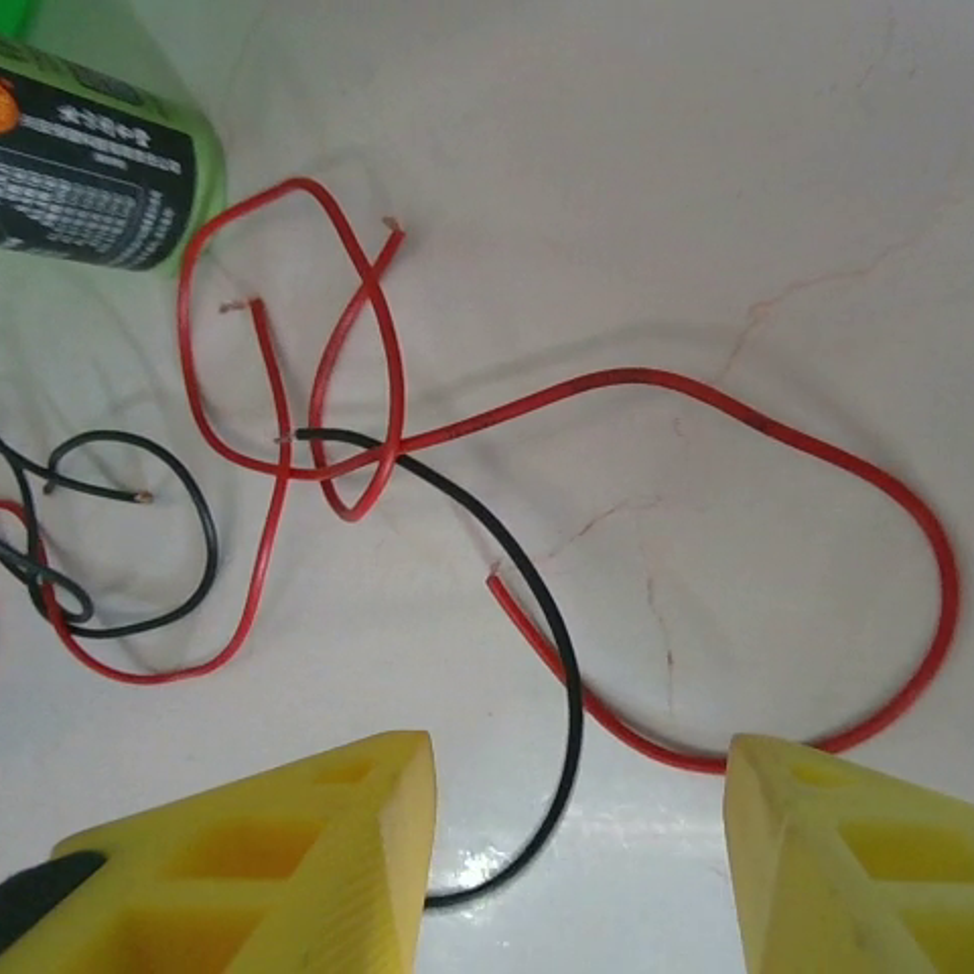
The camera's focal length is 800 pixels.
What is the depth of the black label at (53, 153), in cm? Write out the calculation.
Real size ≈ 3.9 cm
Endpoints: (35, 250), (65, 92)
Apparent size = √((65 - 35)² + (250 - 92)²) = 161 px
Distance from the camera = focal length · real size / apparent size = 800 · 3.9 / 161 = 19.4 cm
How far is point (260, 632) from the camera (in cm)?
23.4
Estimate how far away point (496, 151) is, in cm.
18.5
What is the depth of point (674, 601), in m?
0.173
